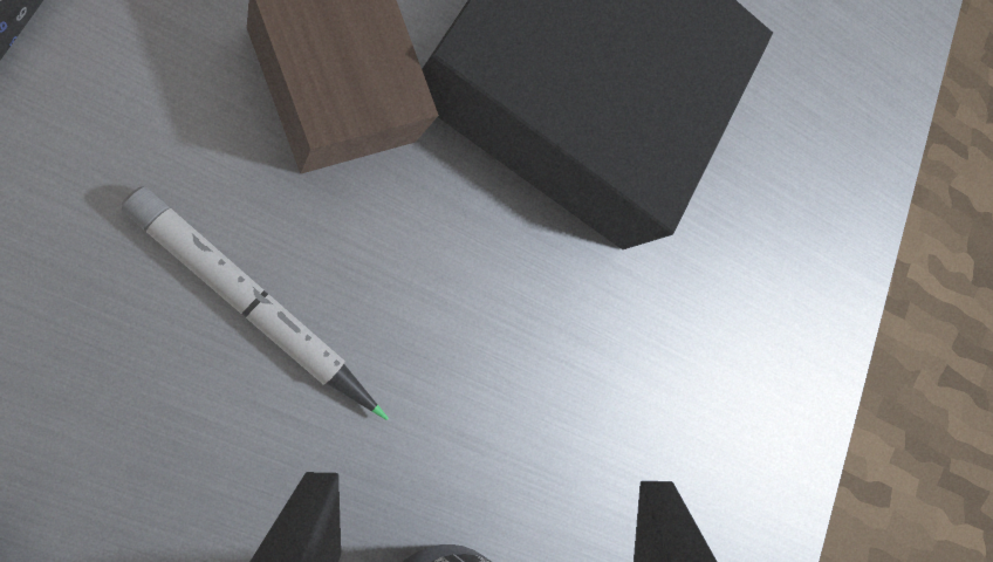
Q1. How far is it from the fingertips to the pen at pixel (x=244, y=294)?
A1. approx. 11.8 cm

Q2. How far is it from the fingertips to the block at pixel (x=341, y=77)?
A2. approx. 14.3 cm

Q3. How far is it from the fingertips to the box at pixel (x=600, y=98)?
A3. approx. 15.6 cm

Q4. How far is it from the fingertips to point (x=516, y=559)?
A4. approx. 12.2 cm

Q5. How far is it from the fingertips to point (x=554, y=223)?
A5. approx. 15.1 cm

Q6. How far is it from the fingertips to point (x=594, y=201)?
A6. approx. 14.4 cm

